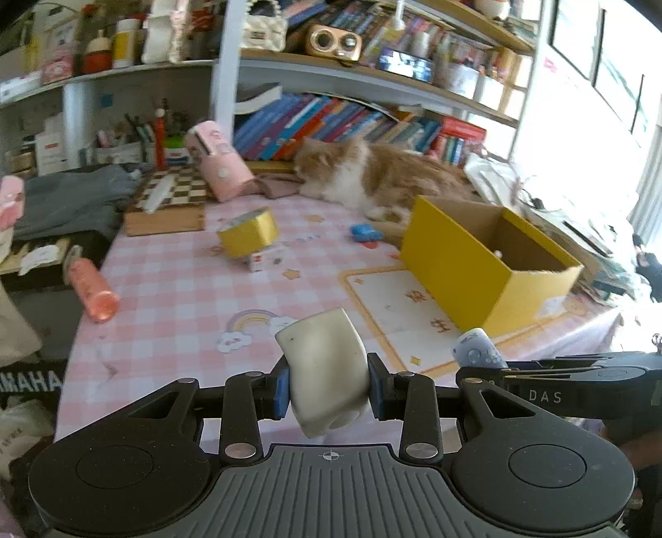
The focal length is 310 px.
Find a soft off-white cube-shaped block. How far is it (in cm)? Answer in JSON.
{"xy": [322, 348], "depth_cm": 13.0}
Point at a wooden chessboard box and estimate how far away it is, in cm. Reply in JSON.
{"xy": [180, 212], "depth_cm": 46.5}
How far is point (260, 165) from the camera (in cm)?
72.5
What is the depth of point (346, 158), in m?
0.655
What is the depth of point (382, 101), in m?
0.906
